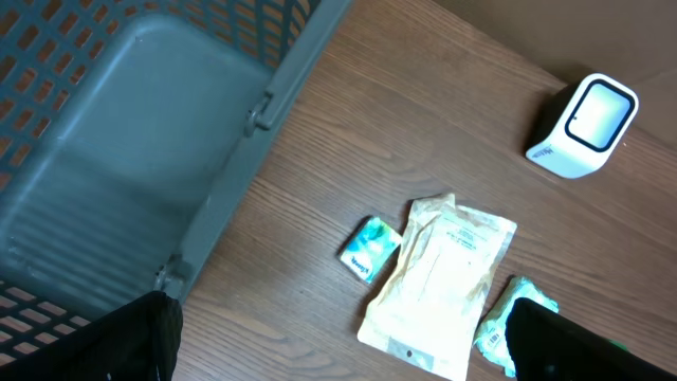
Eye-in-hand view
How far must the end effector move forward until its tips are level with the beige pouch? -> 10.0 inches
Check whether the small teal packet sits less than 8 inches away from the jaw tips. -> No
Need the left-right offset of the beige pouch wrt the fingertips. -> 4.3 inches right
